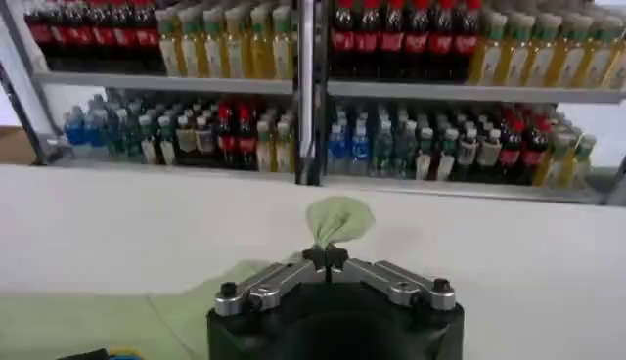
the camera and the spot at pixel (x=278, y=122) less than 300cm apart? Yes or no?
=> Yes
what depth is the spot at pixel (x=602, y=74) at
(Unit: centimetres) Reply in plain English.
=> Its depth is about 94.0cm.
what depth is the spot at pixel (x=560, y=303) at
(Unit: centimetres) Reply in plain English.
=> Depth: 24.7cm.
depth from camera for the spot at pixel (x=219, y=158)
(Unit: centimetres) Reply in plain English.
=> That's 119.6cm.
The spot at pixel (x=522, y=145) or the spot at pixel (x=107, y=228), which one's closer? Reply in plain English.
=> The spot at pixel (x=107, y=228) is closest.
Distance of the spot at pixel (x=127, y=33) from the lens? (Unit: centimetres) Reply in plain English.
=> It's 100.3cm away.
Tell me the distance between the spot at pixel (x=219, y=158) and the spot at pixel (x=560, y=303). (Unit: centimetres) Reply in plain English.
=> approx 111.3cm
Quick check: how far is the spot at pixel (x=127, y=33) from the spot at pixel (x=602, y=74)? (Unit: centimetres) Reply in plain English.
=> Estimated: 143.7cm.
